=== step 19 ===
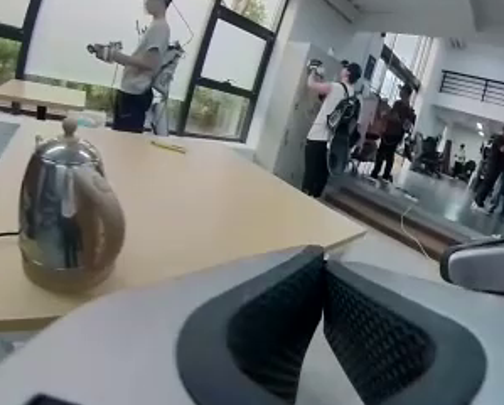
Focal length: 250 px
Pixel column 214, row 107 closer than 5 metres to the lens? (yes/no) yes
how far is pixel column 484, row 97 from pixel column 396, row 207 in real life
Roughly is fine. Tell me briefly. Straight line: 3.6 metres.
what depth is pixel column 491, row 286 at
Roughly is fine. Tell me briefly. 0.1 metres or so.
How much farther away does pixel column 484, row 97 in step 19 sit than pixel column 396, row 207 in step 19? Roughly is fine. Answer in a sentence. My estimate is 0.5 metres.
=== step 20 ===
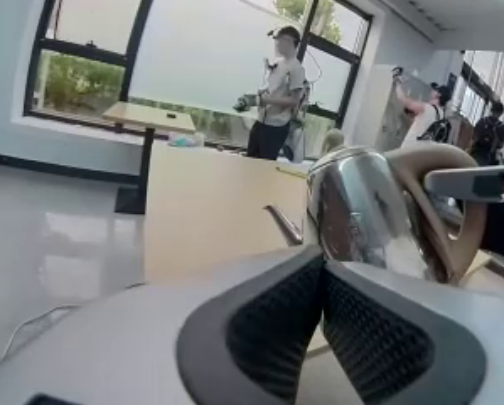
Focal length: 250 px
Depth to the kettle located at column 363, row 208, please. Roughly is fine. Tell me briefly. Looks like 0.2 metres.
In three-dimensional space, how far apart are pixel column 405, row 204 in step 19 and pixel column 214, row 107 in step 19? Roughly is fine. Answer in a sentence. They're about 2.8 metres apart.
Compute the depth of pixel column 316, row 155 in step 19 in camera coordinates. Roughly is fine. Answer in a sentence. I'd say 2.6 metres.
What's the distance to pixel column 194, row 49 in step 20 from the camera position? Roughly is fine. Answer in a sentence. Pixel column 194, row 49 in step 20 sits about 2.2 metres away.
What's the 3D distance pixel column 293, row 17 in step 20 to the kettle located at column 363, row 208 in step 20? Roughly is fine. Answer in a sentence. It's about 2.9 metres.
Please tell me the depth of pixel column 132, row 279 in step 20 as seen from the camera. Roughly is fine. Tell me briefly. Maybe 1.5 metres.
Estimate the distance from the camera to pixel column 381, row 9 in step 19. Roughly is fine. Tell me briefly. Roughly 2.6 metres from the viewpoint.
